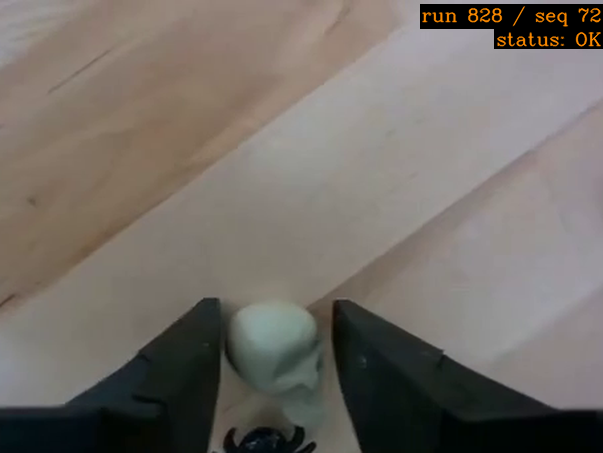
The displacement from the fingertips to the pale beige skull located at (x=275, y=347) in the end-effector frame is 0.1 in to the left, 0.0 in down and 0.5 in back.
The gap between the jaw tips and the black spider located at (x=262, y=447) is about 1.4 in.
